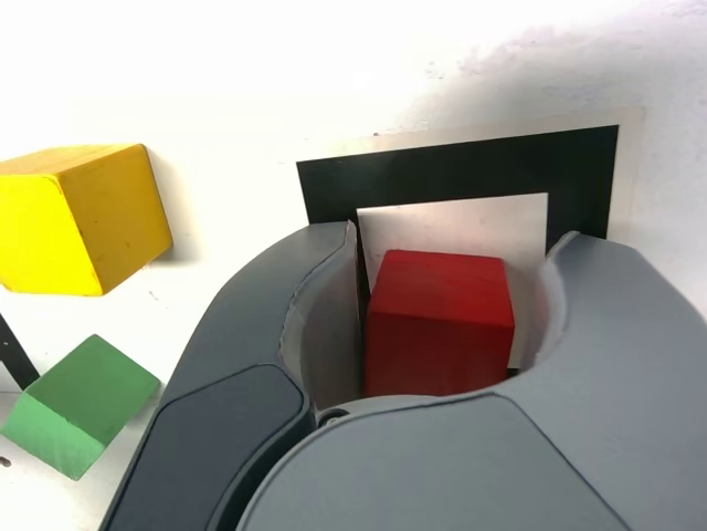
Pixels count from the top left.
Q: Is the red cube located at (441, 322) nearer than 5 centimetres to the camera or not? (yes/no)
A: No
Q: How much distance separates the camera from the spot at pixel (234, 381)? Answer in centimetres.
A: The camera is 7.2 centimetres from the spot at pixel (234, 381).
Q: How far apart are the spot at pixel (578, 70) and the red cube located at (441, 322) in real space, point to point? Answer in centimetres.
A: roughly 7.9 centimetres
